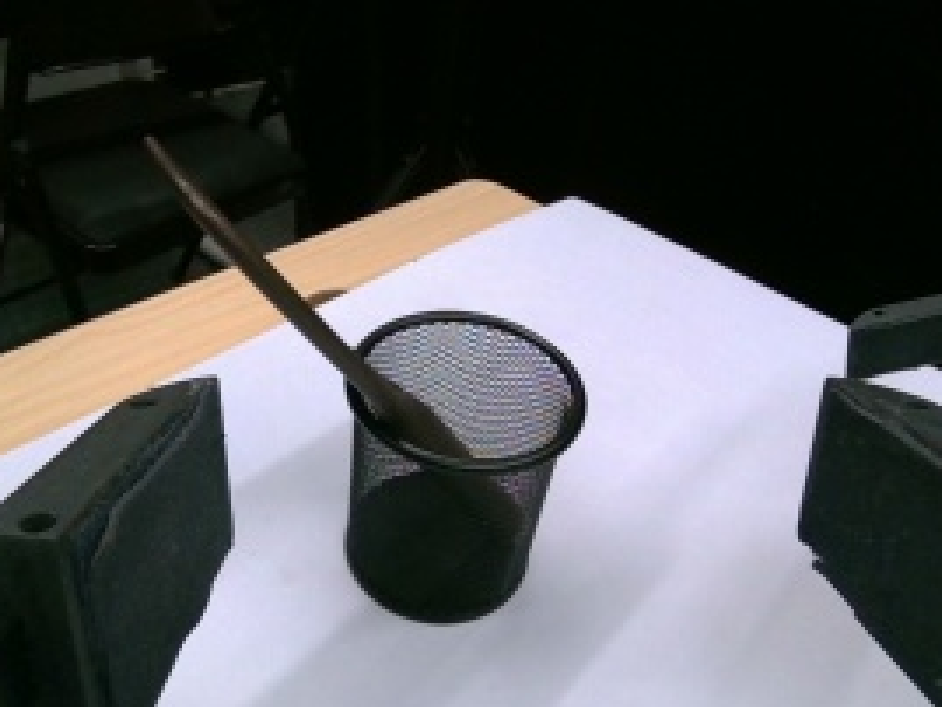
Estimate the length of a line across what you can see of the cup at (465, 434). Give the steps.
Actual span ~ 12.6 cm
Endpoints: (465, 313), (465, 617)
Span in the image = 617 - 313 = 304 px
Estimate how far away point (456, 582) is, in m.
0.304
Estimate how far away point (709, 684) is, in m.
0.314
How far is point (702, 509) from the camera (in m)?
0.389
